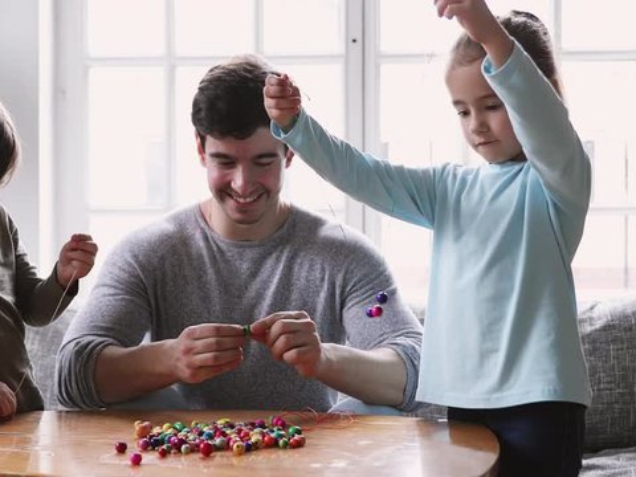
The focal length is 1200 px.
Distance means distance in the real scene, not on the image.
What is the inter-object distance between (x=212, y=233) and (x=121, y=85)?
1.22 metres

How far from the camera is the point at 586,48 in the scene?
329cm

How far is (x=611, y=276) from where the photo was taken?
10.9 feet

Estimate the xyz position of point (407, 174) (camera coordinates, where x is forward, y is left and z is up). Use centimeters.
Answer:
(185, -14, 10)

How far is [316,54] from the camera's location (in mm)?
3314

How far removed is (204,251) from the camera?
7.46ft

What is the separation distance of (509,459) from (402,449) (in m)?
0.16

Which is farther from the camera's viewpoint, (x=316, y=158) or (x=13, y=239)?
(x=13, y=239)

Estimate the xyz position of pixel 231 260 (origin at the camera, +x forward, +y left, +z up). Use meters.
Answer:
(2.27, 0.17, -0.04)

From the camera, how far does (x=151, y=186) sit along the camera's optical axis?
3.39 m

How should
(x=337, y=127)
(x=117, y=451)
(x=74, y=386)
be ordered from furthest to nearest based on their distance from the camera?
(x=337, y=127) > (x=74, y=386) > (x=117, y=451)

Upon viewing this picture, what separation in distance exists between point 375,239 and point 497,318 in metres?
1.59

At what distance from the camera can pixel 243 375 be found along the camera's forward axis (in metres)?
2.26

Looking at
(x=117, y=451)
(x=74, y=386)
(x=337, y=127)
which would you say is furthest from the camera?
(x=337, y=127)

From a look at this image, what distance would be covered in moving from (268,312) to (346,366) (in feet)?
1.04

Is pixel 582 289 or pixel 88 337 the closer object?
pixel 88 337

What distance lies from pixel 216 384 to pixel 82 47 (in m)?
1.45

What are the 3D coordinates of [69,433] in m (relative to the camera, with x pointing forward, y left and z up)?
(1.74, 0.36, -0.29)

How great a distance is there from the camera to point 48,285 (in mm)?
2081

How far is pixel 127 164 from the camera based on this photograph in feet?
11.1

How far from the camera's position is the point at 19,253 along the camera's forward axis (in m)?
2.16

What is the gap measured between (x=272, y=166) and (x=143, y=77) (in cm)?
131

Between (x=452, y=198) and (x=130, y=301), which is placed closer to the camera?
(x=452, y=198)
